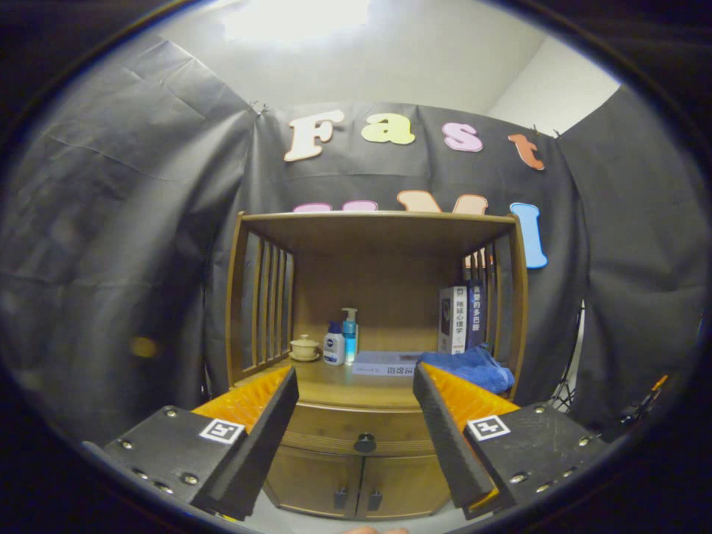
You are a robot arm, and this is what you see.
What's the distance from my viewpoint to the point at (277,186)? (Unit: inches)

36.0 in

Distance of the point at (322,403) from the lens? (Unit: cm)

35.4 cm

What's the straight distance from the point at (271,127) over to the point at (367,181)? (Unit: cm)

63.3 cm

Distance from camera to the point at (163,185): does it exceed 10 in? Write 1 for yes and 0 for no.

1

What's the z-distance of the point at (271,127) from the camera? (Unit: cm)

97.0 cm

